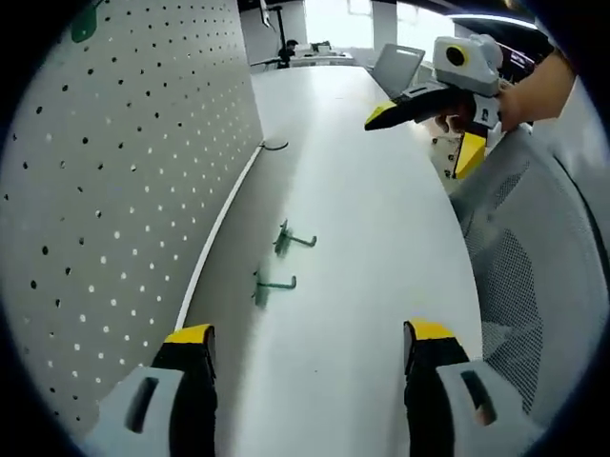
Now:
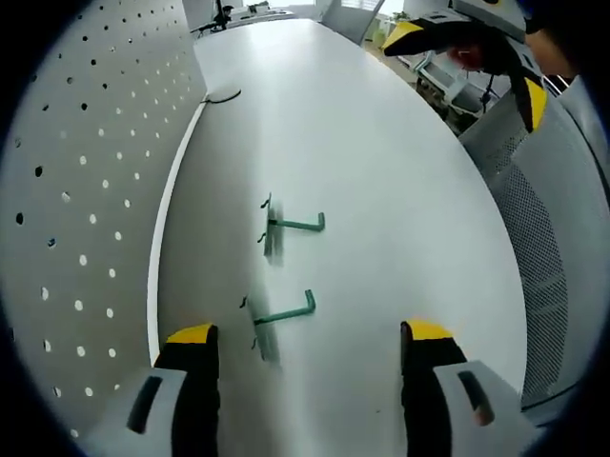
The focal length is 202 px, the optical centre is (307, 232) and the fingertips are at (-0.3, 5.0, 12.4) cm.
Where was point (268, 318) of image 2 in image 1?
[265, 284]
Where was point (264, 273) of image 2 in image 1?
[271, 261]
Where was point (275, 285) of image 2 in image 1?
[276, 269]
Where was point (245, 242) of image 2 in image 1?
[265, 242]
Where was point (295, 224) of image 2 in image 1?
[298, 239]
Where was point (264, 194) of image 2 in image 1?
[282, 219]
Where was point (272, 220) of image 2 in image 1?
[284, 234]
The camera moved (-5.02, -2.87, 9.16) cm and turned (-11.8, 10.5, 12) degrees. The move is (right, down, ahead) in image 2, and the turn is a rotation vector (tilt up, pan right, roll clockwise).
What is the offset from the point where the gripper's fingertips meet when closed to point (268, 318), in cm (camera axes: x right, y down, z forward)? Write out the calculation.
Same point in image 1: (265, 284)
Lens distortion: small
Corrected for the turn = (265, 284) rotated by (11.8, -10.5, -12) degrees = (235, 255)
Disparity in y = 255 - 318 = -63 px
Pixels from centre = 255 - 232 = 23 px
Depth = (focal length * move down - pixels from centre * move ahead) / disparity = (202 * (-2.87) - 23 * 9.16) / (-63) = (-579.74 - 210.68) / (-63) = -790.42 / (-63) = 12.5 cm
Right of the camera: about -2.7 cm
Down from the camera: about 5.8 cm
From the fingertips = (right, down, depth) - fingertips = (-2.7, 5.8, 12.5) - (-0.3, 5.0, 12.4) = (-2.4, 0.8, 0.1) cm
Would closing now pinch that exact spot? maybe
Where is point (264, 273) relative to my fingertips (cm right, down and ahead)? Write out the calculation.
Same point in image 1: (271, 261)
Lens distortion: small
Corrected for the turn = (271, 261) rotated by (11.8, -10.5, -12) degrees = (235, 231)
Disparity in y = 231 - 273 = -42 px
Pixels from centre = 231 - 232 = -1 px
Depth = (focal length * move down - pixels from centre * move ahead) / disparity = (202 * (-2.87) - (-1) * 9.16) / (-42) = (-579.74 - (-9.16)) / (-42) = -570.58 / (-42) = 13.6 cm
Right of the camera = (x - centre x) * depth / focal length = (264 - 307) * 13.6 / 202 = -2.9 cm
Down from the camera = (y - centre y) * depth / focal length = (273 - 232) * 13.6 / 202 = 2.8 cm
From the fingertips = (right, down, depth) - fingertips = (-2.9, 2.8, 13.6) - (-0.3, 5.0, 12.4) = (-2.6, -2.2, 1.2) cm
Would closing now pinch that exact spot? no
